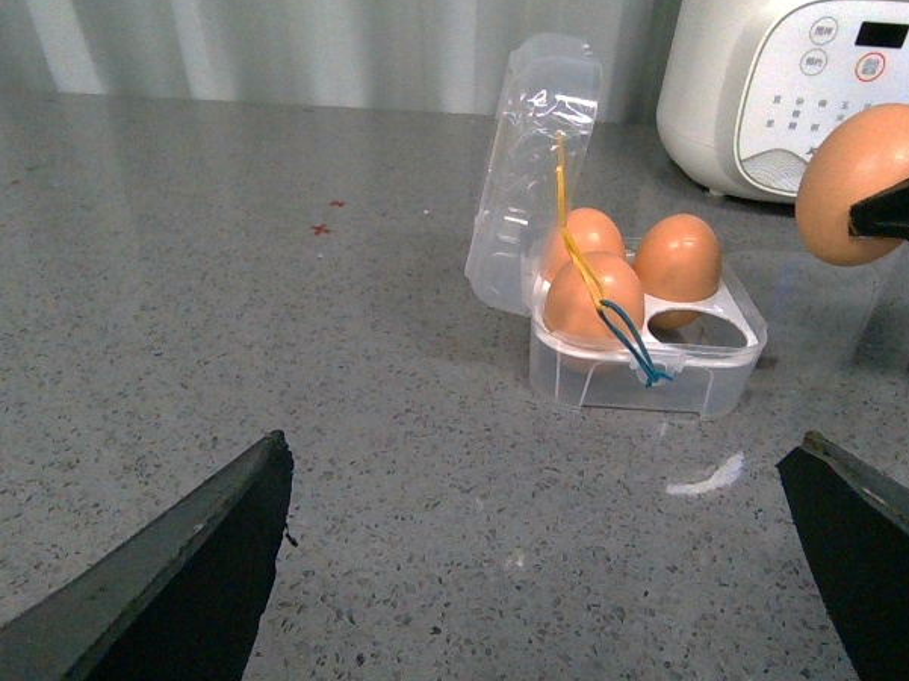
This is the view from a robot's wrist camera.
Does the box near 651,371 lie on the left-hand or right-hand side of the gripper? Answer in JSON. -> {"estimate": "right"}
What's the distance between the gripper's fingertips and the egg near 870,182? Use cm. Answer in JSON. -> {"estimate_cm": 19.2}
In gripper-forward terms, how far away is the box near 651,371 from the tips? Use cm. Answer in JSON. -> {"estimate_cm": 12.0}
